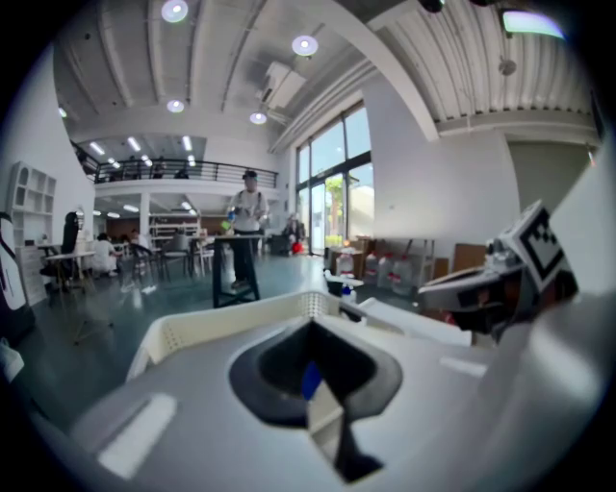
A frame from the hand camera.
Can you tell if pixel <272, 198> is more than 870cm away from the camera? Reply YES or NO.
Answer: NO
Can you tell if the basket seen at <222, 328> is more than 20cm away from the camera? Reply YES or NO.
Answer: YES
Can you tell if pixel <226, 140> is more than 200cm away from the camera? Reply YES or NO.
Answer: YES
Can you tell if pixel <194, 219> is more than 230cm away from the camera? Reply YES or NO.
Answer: YES
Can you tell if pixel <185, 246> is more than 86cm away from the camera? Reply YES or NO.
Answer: YES
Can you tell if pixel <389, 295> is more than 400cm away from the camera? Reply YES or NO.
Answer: NO
